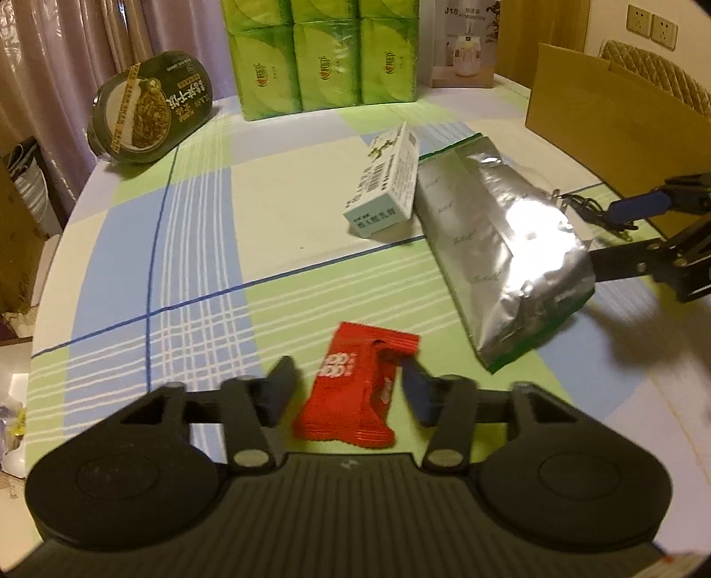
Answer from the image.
closer to viewer the point at 79,415 vs the point at 444,107	the point at 79,415
distance from camera to the point at 150,214	27.0cm
d(the point at 150,214, the point at 70,321)	12.7cm
the point at 79,415–the point at 509,218 distance	28.7cm
the point at 109,202 farther than the point at 509,218 by	12.3cm
the point at 444,107–the point at 400,109 distance	6.6cm
camera-to-point at 70,321 distance	19.1cm
distance camera to the point at 400,109	40.6cm
